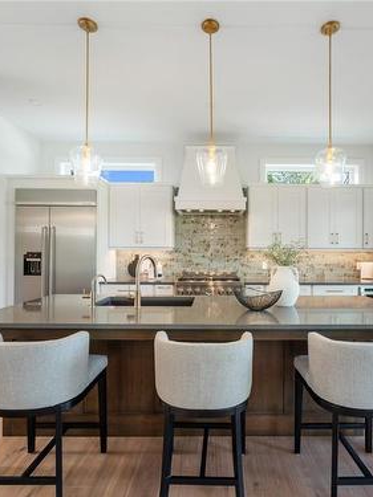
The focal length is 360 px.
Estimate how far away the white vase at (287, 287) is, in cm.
254.3
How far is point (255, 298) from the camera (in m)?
2.324
